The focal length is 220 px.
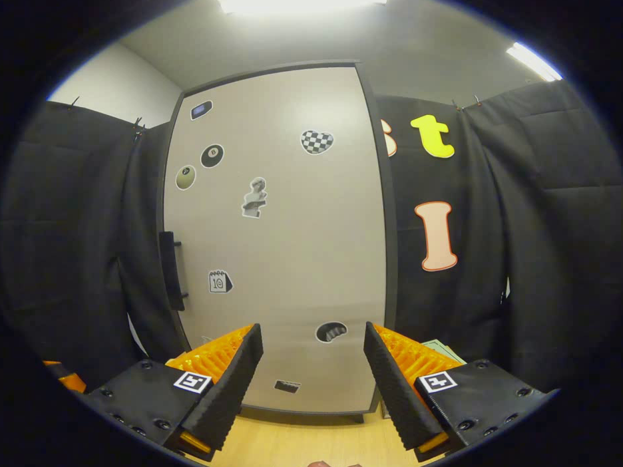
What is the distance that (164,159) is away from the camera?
0.999 ft

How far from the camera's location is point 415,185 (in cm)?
82.5

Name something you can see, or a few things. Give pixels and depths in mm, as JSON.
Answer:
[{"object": "handle", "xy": [170, 271], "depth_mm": 268}]

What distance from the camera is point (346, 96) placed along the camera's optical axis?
282mm

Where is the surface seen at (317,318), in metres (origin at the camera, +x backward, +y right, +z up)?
(-0.296, 0.009, -0.146)

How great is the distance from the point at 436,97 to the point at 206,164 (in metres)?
1.29

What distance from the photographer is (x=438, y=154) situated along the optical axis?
809 mm

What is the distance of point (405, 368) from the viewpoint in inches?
3.08

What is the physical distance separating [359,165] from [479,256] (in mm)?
888

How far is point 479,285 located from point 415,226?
486 mm

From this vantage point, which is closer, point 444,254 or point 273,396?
point 273,396

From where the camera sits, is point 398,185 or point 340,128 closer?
point 340,128

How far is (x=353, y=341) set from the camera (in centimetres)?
29.4

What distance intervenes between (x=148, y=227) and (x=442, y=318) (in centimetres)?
145.0

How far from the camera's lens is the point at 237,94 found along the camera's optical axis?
29.3cm

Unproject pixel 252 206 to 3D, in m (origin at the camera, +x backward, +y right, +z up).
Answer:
(-0.296, -0.085, 0.044)

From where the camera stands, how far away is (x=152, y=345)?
71.3 centimetres
